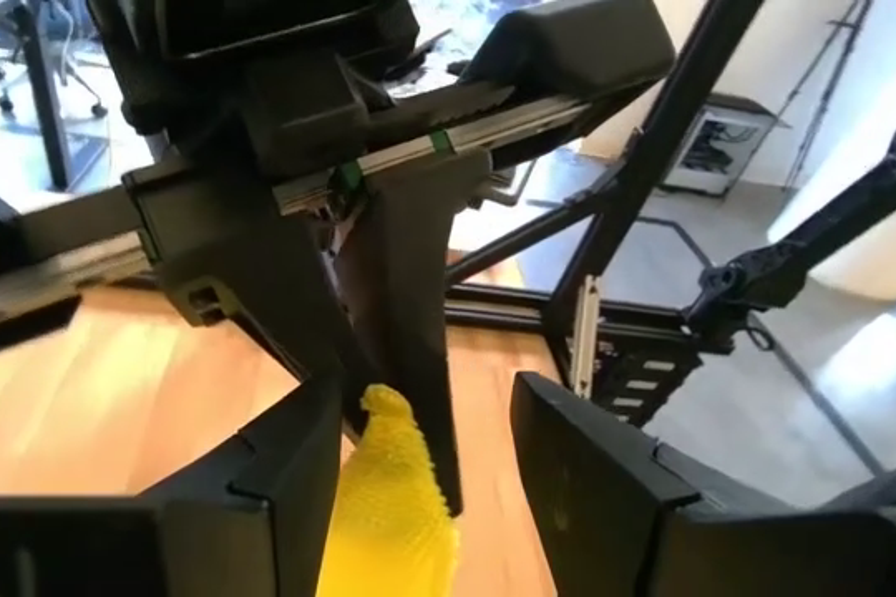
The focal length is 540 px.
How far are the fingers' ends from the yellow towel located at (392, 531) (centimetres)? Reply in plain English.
Measured at the fingertips, my distance to the yellow towel located at (392, 531) is 2.9 centimetres.
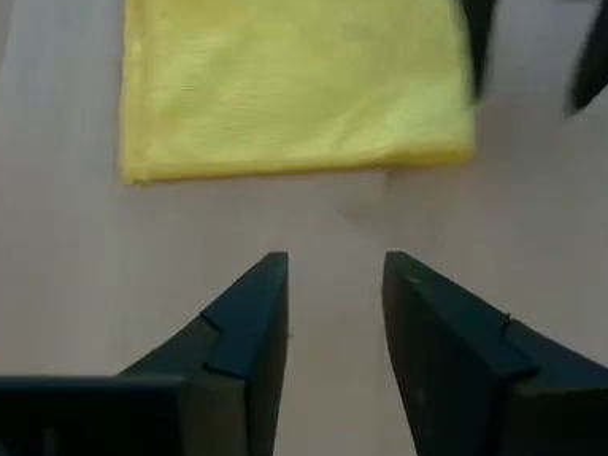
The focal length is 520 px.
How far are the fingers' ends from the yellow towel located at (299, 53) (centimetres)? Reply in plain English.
Measured at the fingertips, my distance to the yellow towel located at (299, 53) is 21.7 centimetres.
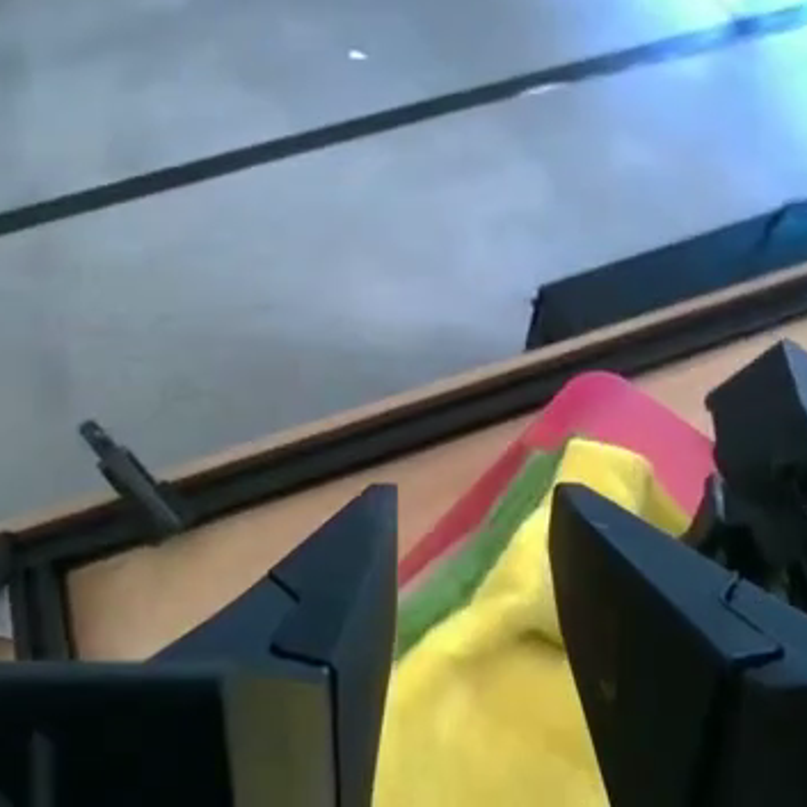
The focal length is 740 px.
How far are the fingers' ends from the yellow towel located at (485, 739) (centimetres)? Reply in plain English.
Measured at the fingertips, my distance to the yellow towel located at (485, 739) is 18.7 centimetres.
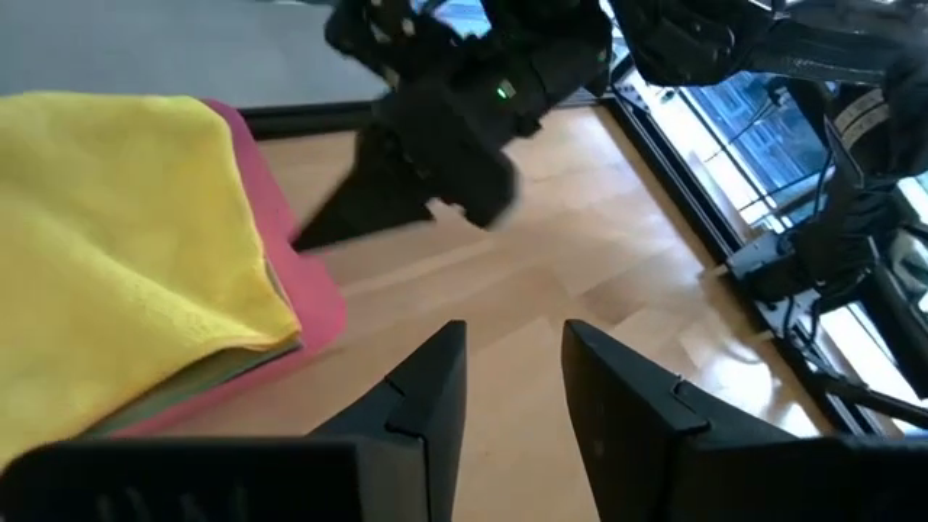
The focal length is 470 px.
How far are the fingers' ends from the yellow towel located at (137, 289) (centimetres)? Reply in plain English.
Measured at the fingertips, my distance to the yellow towel located at (137, 289) is 22.8 centimetres.
